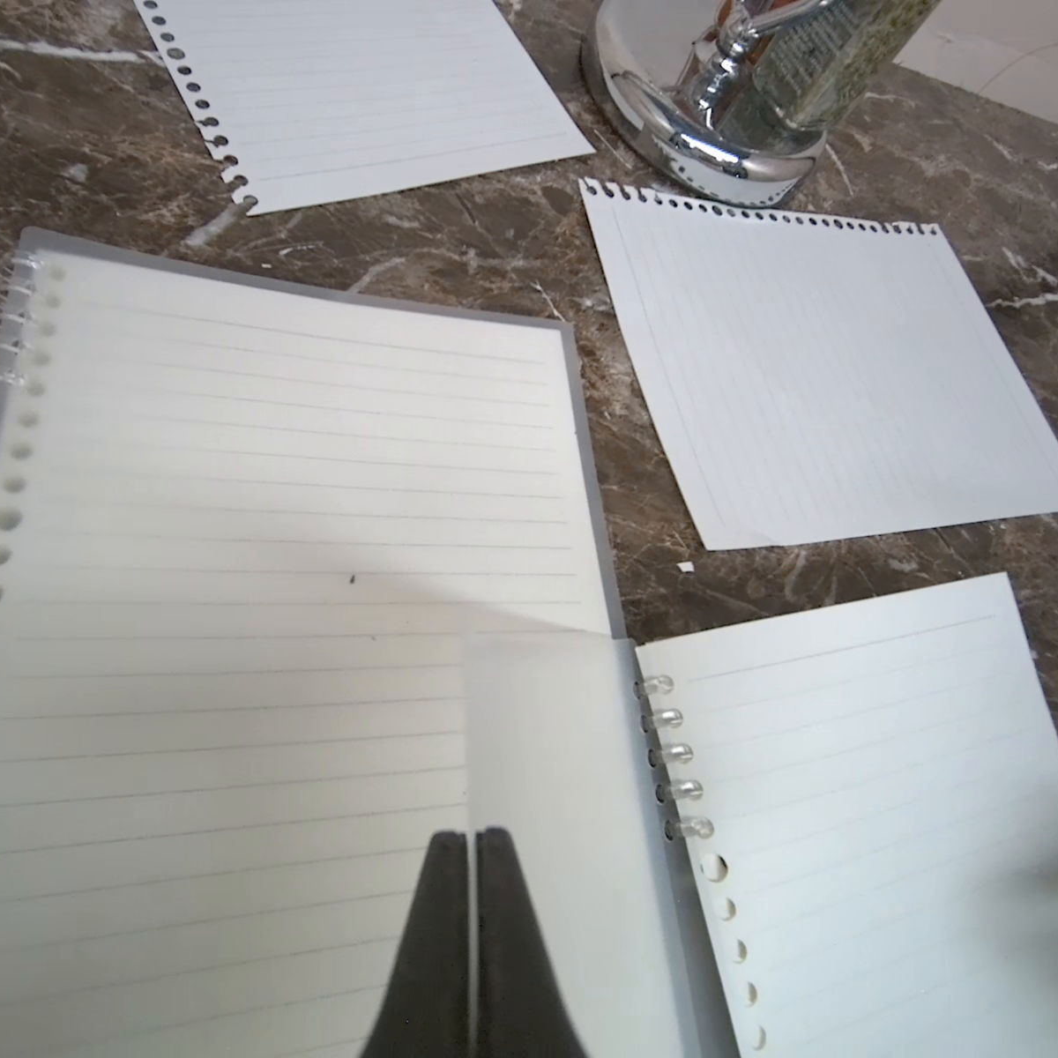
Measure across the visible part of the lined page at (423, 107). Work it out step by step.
Actual span: about 17.6 cm
Edge pixels: (187, 107), (562, 107)
Span in the image = 562 - 187 = 375 px
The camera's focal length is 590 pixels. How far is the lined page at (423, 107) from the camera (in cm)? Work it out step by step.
Distance = focal length * actual span / span in the image = 590 * 17.6 / 375 = 27.7 cm
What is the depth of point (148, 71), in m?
0.234
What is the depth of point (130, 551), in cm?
16.2
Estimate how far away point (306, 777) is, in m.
0.154
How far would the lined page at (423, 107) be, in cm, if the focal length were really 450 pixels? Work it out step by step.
Distance = focal length * actual span / span in the image = 450 * 17.6 / 375 = 21.1 cm
